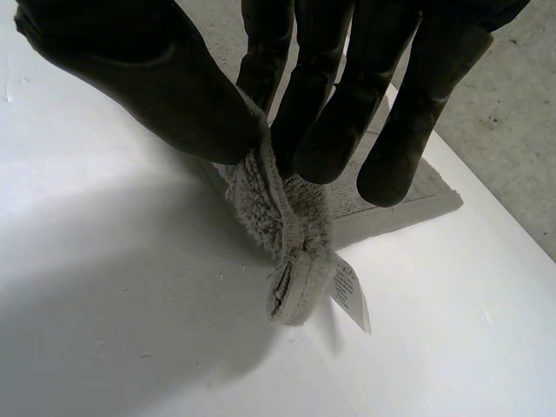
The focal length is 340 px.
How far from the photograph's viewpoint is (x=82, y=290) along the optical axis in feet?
0.374

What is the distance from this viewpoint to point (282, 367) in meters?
0.138

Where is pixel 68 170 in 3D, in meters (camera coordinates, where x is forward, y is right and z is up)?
(0.138, -0.084, 0.014)

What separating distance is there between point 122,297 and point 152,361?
0.080 ft

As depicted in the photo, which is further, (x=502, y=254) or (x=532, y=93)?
(x=532, y=93)

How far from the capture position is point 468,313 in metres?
0.254

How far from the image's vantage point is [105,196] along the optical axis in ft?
0.459

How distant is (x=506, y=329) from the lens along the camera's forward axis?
27.5cm

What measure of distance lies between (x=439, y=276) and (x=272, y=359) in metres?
0.180

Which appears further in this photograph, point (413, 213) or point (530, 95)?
point (530, 95)

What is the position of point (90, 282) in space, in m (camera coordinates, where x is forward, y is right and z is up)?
(0.117, -0.063, -0.026)

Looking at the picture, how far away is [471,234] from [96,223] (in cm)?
37.0

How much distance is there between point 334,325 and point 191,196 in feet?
0.310

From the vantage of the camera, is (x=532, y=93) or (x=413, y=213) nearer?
(x=413, y=213)

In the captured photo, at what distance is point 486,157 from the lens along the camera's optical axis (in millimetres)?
567

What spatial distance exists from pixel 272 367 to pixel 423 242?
0.653 feet

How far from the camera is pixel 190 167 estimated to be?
17.6cm

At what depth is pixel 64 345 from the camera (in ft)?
0.336

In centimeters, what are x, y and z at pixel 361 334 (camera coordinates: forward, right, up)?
(17.6, 4.5, -6.7)

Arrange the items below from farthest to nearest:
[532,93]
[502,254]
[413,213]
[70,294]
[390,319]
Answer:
[532,93]
[502,254]
[413,213]
[390,319]
[70,294]

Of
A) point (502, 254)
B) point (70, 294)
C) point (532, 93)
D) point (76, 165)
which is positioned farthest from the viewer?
point (532, 93)

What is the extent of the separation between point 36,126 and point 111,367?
0.340 ft

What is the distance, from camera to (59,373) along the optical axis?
0.098 meters
